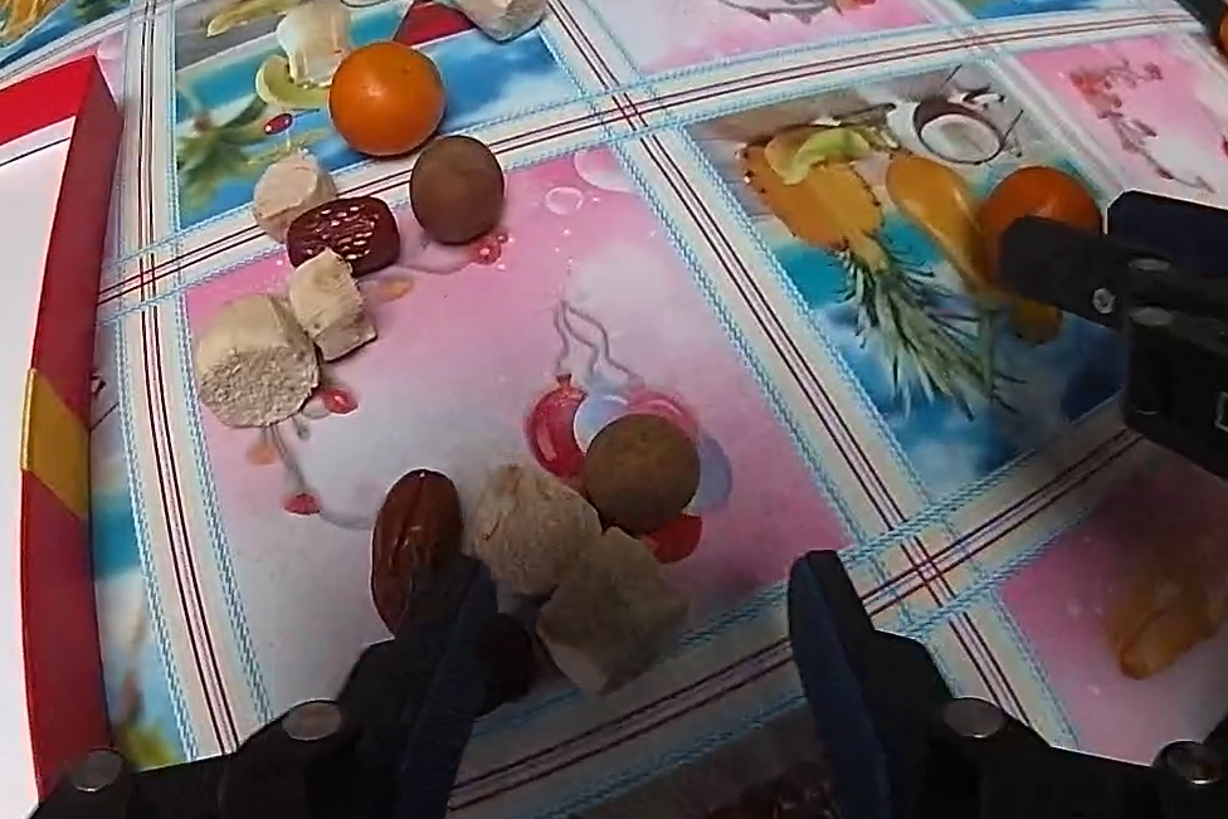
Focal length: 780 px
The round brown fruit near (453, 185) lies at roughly 14.9 centimetres from the camera.
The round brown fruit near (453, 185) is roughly 2.0 centimetres across.
